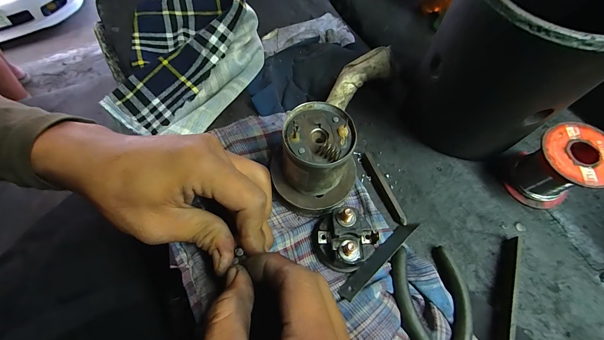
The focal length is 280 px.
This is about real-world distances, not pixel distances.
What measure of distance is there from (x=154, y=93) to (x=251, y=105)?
9.4 centimetres

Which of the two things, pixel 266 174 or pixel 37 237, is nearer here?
pixel 266 174

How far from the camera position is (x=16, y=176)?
191 mm

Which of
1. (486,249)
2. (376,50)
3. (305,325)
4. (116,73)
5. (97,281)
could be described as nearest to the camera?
(305,325)

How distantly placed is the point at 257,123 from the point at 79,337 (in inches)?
13.26

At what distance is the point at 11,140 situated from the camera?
178mm

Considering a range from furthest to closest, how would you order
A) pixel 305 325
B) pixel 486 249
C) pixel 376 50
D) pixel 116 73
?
pixel 116 73, pixel 376 50, pixel 486 249, pixel 305 325

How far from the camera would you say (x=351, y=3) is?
37.2 centimetres

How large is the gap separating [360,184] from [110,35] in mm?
329

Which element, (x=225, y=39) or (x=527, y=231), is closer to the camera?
(x=527, y=231)

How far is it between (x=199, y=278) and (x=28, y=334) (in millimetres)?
271

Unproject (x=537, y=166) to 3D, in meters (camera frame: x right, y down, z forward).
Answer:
(0.204, -0.003, 0.240)

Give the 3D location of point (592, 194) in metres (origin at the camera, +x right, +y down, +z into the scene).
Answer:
(0.257, 0.022, 0.246)

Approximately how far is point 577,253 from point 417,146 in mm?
151

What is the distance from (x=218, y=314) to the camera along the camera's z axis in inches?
5.78

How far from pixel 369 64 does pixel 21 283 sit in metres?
0.47

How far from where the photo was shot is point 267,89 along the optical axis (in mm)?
280

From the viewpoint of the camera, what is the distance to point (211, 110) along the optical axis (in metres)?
0.26

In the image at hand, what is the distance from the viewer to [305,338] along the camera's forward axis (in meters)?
0.12

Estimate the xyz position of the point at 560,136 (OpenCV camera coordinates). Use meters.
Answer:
(0.196, -0.026, 0.210)

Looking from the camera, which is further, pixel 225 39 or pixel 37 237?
pixel 37 237

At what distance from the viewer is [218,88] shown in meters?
0.28

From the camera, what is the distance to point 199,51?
10.78 inches
